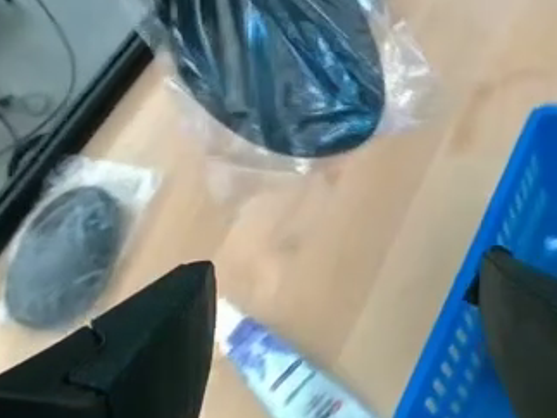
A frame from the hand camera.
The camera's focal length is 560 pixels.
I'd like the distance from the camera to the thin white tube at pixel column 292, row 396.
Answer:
Approximately 25.2 cm.
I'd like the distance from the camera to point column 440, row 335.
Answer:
Approximately 19.8 cm.
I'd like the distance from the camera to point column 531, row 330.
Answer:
Approximately 8.6 cm.
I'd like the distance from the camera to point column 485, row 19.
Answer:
Approximately 34.4 cm.
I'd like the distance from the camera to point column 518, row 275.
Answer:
Approximately 9.3 cm.
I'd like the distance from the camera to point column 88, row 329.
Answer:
Approximately 7.6 cm.
